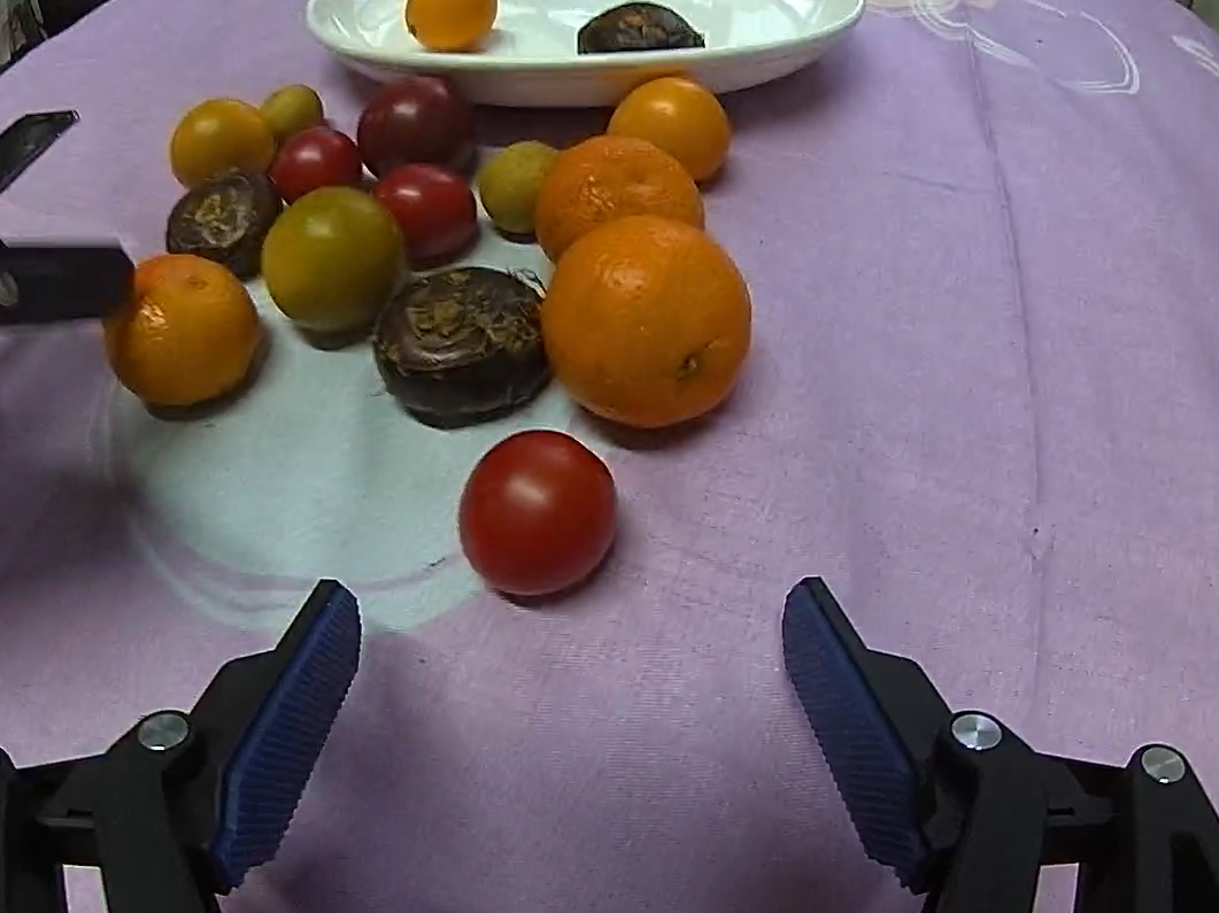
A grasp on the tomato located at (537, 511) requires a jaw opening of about 0.029 meters.
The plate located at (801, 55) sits 0.224 meters from the camera.
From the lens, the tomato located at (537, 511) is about 0.124 meters away.
